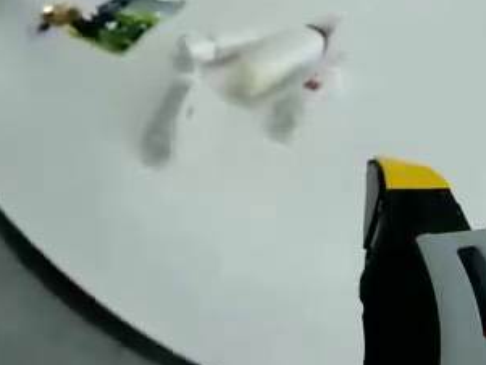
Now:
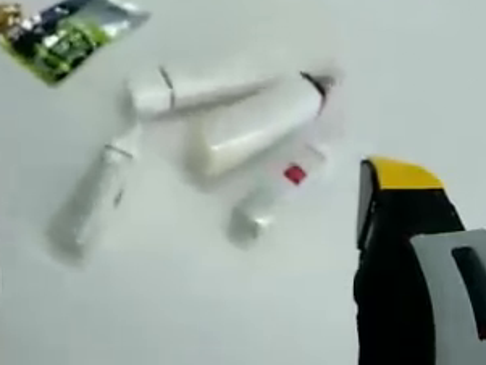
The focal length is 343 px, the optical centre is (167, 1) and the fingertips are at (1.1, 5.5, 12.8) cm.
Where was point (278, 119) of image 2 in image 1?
[296, 52]
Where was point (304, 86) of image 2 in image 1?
[311, 33]
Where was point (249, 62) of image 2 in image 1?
[270, 25]
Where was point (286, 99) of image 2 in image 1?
[300, 39]
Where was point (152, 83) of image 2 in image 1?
[201, 40]
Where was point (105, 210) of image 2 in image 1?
[182, 122]
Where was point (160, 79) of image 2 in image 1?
[206, 38]
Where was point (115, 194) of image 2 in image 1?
[187, 110]
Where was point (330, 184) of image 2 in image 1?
[340, 98]
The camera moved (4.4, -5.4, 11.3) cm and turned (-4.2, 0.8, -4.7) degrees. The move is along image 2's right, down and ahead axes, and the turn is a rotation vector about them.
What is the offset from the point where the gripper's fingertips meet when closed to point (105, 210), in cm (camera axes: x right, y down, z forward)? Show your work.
In image 1: (182, 122)
Lens distortion: too large to triangulate
Estimated depth ≈ 20.1 cm
Right of the camera ≈ -4.2 cm
Down from the camera ≈ 14.4 cm
From the fingertips = (right, down, depth) - fingertips = (-4.2, 14.4, 20.1) - (1.1, 5.5, 12.8) = (-5.3, 8.9, 7.3) cm
Between the fingers? no
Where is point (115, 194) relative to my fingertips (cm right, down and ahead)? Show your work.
In image 1: (187, 110)
Lens distortion: too large to triangulate
Estimated depth ≈ 21.3 cm
Right of the camera ≈ -3.7 cm
Down from the camera ≈ 13.7 cm
From the fingertips = (right, down, depth) - fingertips = (-3.7, 13.7, 21.3) - (1.1, 5.5, 12.8) = (-4.8, 8.2, 8.5) cm
Between the fingers? no
